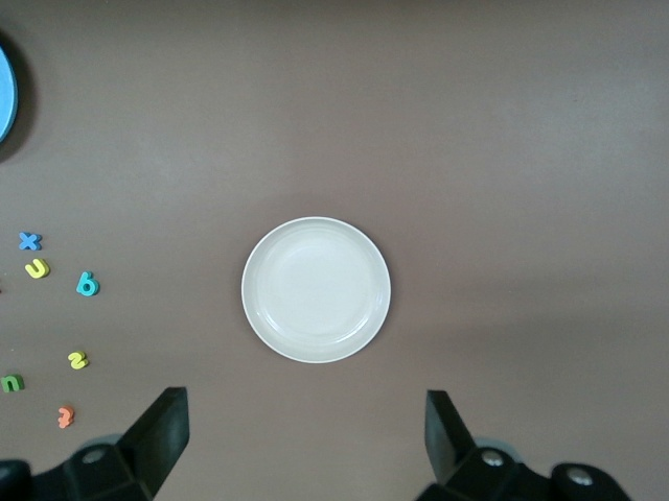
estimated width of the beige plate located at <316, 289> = 20.2 centimeters
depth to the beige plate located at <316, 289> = 55.6 centimeters
